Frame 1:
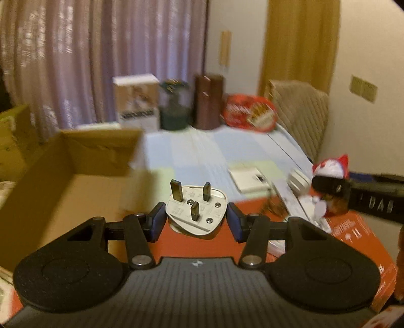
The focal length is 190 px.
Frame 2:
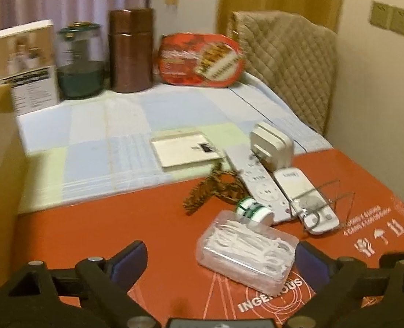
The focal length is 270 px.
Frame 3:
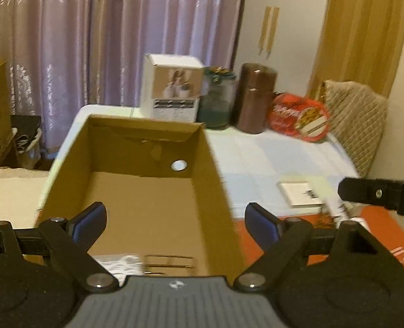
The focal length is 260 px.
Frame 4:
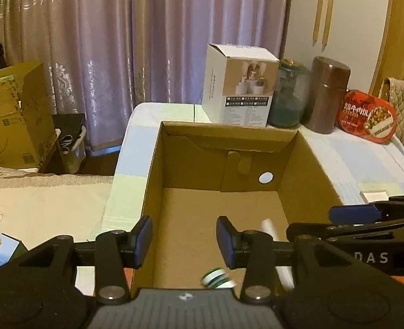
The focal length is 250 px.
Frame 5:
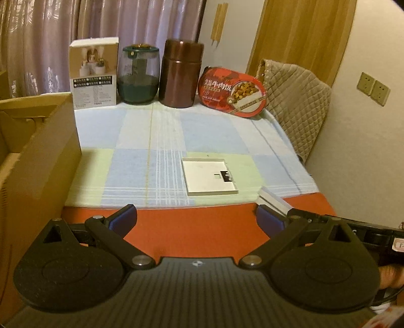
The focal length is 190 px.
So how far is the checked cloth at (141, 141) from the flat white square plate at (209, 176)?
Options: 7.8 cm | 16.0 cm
16.0 cm
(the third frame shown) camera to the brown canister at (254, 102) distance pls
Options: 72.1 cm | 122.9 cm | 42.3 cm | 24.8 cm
72.1 cm
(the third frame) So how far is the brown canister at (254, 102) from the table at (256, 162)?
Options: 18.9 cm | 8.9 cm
18.9 cm
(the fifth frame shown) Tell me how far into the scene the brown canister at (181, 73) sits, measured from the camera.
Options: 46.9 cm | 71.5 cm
46.9 cm
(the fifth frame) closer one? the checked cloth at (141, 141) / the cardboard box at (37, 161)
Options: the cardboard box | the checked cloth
the cardboard box
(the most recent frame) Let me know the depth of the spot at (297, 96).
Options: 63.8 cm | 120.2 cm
63.8 cm
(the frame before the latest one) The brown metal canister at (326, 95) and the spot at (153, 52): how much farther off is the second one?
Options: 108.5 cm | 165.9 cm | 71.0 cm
71.0 cm
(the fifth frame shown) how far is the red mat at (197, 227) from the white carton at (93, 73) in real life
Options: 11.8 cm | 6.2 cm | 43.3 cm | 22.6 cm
43.3 cm
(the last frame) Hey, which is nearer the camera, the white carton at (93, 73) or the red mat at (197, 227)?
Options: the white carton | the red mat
the red mat
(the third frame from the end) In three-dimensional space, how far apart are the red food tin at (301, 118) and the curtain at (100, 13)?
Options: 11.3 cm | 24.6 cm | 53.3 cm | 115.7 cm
115.7 cm
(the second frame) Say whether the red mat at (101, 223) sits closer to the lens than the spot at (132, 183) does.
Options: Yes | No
Yes
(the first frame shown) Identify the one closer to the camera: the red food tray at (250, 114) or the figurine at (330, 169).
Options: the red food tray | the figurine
the figurine
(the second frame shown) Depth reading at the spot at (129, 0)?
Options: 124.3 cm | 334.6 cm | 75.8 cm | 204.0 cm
124.3 cm
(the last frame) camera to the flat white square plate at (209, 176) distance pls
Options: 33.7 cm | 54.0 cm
33.7 cm
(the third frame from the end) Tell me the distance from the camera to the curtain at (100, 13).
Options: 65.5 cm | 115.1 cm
115.1 cm
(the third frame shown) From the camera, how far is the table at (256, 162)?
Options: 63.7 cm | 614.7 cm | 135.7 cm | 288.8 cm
63.7 cm
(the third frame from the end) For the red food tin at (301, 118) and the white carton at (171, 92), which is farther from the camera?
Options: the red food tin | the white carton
the red food tin
